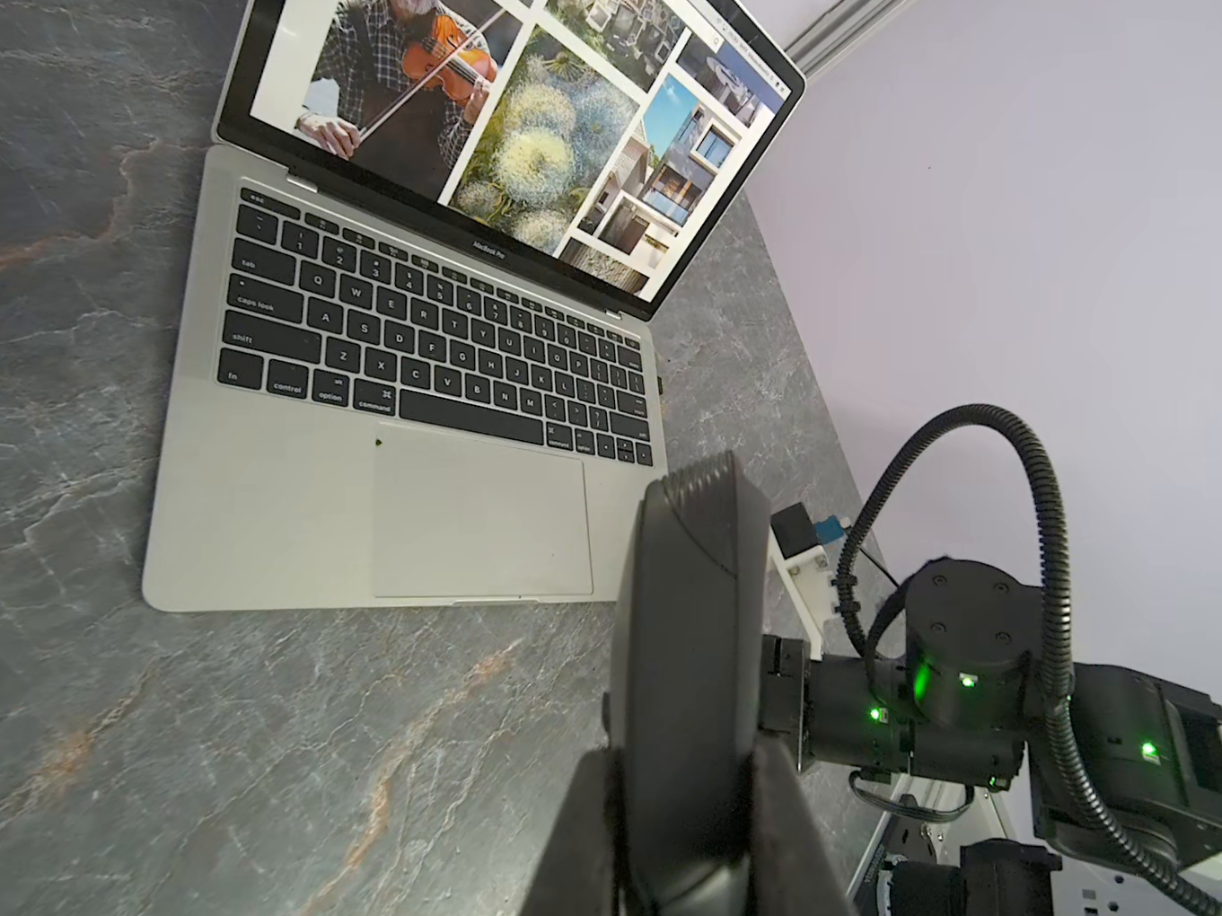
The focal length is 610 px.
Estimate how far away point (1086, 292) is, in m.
0.62
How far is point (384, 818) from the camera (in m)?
0.28
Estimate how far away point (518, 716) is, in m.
0.34
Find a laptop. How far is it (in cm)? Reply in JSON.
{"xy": [507, 102], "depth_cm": 34.8}
